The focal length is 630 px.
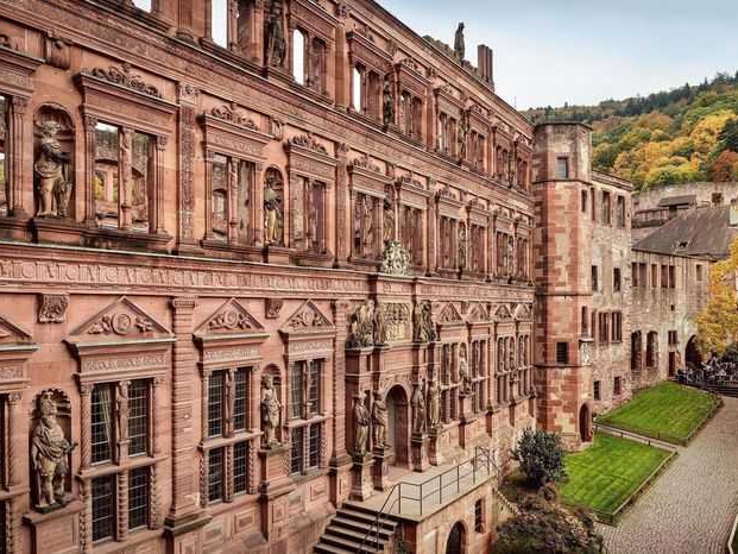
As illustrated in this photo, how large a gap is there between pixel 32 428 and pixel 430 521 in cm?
1238

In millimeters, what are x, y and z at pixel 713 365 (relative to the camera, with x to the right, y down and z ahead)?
(30949, 7952, 56640)

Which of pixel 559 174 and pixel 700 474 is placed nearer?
pixel 700 474

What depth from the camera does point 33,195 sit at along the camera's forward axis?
41.5 ft

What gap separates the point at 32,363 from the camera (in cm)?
1240

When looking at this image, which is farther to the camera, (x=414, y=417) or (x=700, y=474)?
(x=700, y=474)

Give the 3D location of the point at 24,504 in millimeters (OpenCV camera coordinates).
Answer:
(-6739, 4449, 12188)

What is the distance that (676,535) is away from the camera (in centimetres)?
2573

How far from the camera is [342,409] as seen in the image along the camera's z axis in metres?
21.2

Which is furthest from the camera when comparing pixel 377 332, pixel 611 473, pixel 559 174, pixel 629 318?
pixel 629 318

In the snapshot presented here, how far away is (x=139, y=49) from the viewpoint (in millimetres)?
14500

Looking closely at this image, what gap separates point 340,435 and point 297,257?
622 cm

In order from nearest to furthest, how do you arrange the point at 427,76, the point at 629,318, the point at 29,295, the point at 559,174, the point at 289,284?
the point at 29,295 < the point at 289,284 < the point at 427,76 < the point at 559,174 < the point at 629,318

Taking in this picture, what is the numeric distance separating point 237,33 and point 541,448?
73.3 feet

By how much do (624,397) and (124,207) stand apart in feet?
142

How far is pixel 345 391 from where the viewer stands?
21.4 metres

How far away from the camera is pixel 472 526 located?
22384 mm

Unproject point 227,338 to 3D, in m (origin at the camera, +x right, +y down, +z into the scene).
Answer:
(-3.71, 1.61, 16.42)

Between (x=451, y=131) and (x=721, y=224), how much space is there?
5042 centimetres

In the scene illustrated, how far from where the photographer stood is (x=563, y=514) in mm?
24174

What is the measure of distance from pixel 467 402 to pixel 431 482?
6396 millimetres

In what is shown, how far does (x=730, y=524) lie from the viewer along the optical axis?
26.6m

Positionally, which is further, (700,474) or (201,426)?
(700,474)
